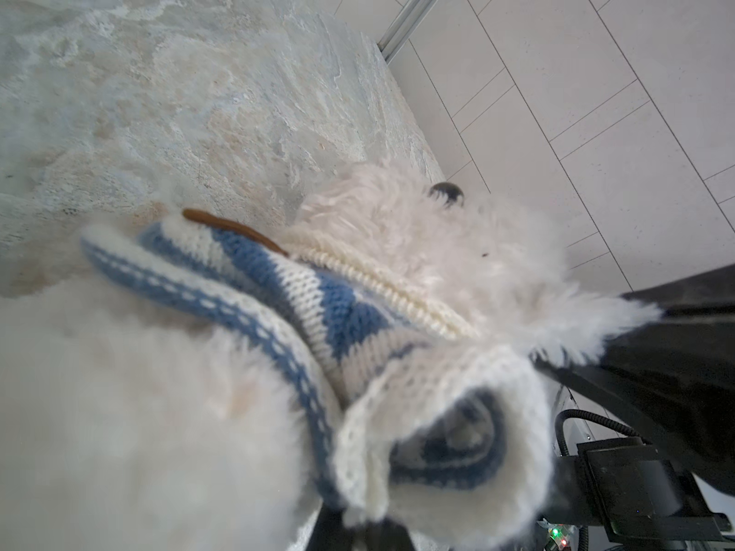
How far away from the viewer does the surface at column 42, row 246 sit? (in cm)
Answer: Depth: 16.0 centimetres.
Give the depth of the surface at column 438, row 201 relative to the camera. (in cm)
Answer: Maybe 11.6 centimetres.
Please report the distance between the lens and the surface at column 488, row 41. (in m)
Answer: Approximately 0.623 metres.
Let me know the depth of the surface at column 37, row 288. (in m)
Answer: About 0.152 metres from the camera.
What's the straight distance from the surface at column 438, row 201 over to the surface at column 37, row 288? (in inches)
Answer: Estimated: 7.9 inches.
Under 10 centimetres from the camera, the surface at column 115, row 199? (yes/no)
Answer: No
